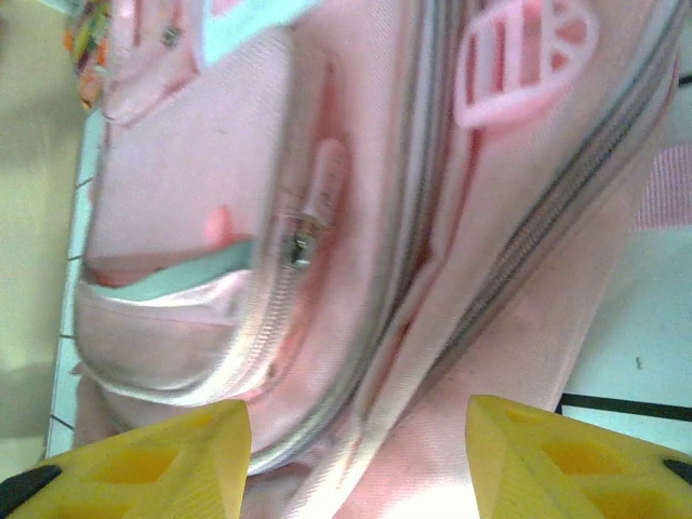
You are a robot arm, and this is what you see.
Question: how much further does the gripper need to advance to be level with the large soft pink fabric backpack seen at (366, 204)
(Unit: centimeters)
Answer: 5.7 cm

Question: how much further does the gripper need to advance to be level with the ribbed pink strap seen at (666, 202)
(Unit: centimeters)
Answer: 5.6 cm

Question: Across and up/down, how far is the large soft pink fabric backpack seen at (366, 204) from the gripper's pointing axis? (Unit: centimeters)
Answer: 0.4 cm to the right and 3.0 cm up

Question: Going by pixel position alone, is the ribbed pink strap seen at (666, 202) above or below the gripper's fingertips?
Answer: above

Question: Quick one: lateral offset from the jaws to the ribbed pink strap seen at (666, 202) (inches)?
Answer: 3.7 in to the right

